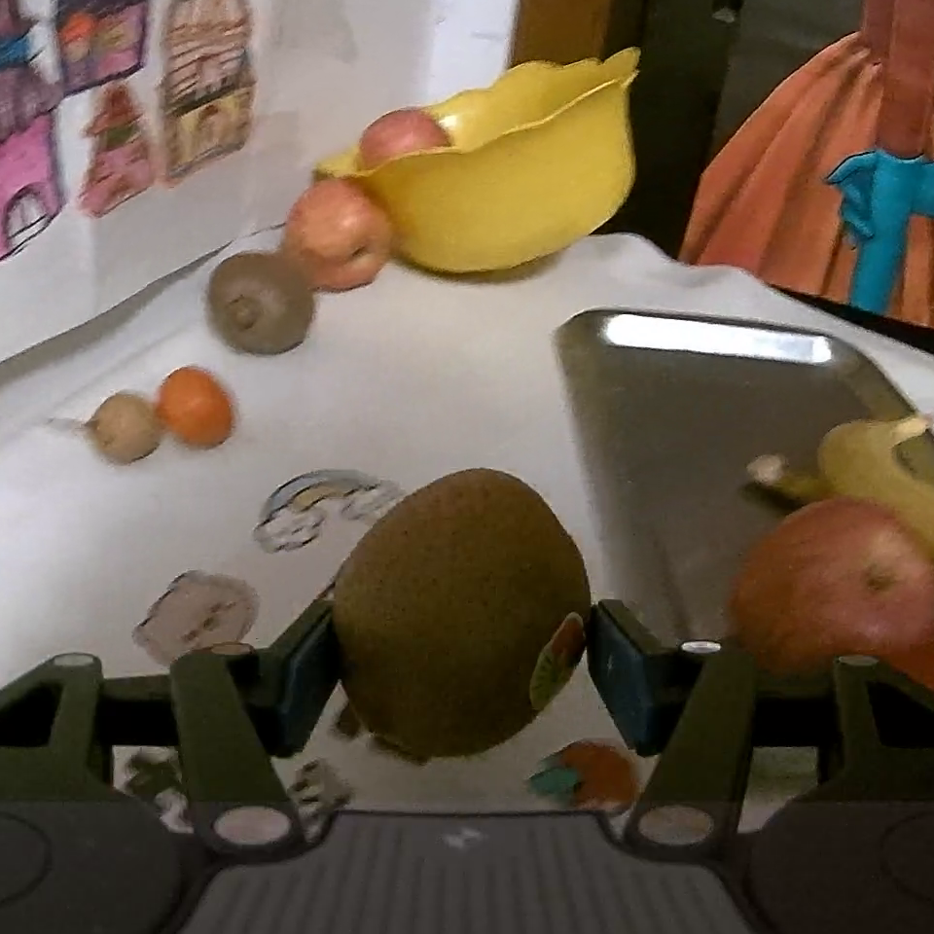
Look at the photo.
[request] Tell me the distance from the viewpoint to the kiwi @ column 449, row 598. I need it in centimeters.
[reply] 13.1 centimeters
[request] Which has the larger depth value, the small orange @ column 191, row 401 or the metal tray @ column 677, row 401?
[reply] The metal tray
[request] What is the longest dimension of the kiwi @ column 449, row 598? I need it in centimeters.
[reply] 6.1 centimeters
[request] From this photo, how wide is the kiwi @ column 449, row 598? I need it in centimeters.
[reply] 4.2 centimeters
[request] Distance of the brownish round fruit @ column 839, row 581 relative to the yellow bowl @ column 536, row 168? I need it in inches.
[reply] 11.1 inches
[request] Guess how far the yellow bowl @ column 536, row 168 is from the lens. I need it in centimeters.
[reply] 38.1 centimeters
